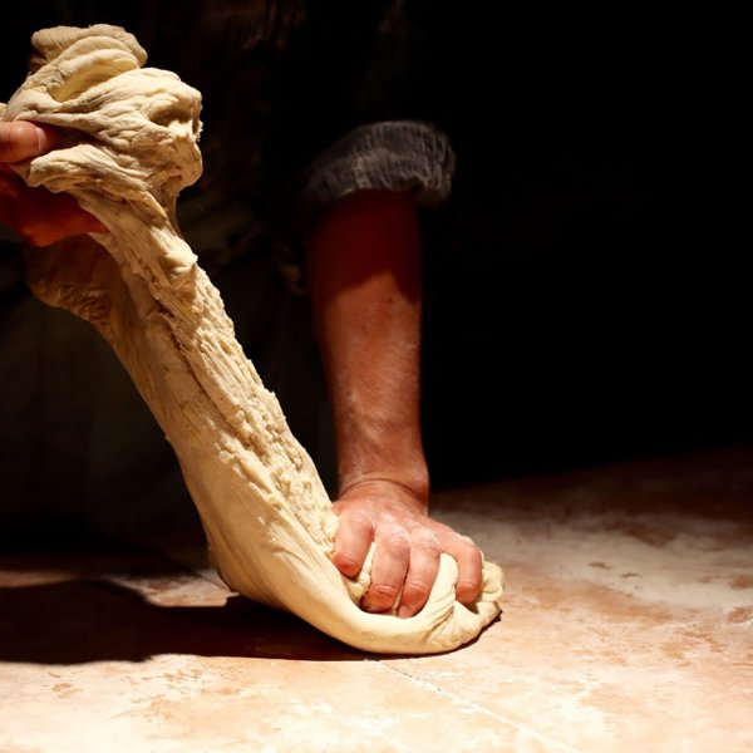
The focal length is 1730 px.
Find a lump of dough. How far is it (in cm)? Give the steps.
Location: (196, 341)
Opposite edges: (35, 35), (362, 648)
Apparent size = √((362 - 35)² + (648 - 35)²) = 695 px
Physical size ≈ 49.0 cm
Distance from the camera = focal length × physical size / apparent size = 1730 × 49.0 / 695 = 122.0 cm
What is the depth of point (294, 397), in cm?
177.0
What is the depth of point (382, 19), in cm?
146.6
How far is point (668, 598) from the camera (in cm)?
133.0
